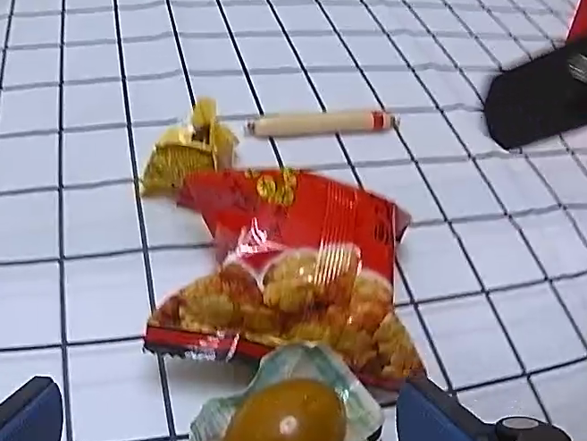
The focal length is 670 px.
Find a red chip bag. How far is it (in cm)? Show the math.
Position in the image: (305, 242)
Endpoints: (285, 342), (311, 174)
Span in the image = √((311 − 285)² + (342 − 174)²) = 170 px
True span ≈ 6.5 cm
Distance from the camera = focal length × true span / span in the image = 670 × 6.5 / 170 = 25.6 cm
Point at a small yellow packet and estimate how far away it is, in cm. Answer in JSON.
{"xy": [195, 146], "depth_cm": 30.0}
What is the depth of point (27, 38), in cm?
43.1
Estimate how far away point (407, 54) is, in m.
0.45
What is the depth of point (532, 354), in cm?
27.8
